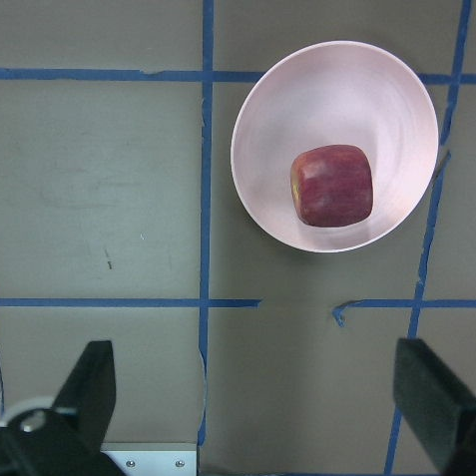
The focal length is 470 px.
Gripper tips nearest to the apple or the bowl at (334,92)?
My pick is the apple.
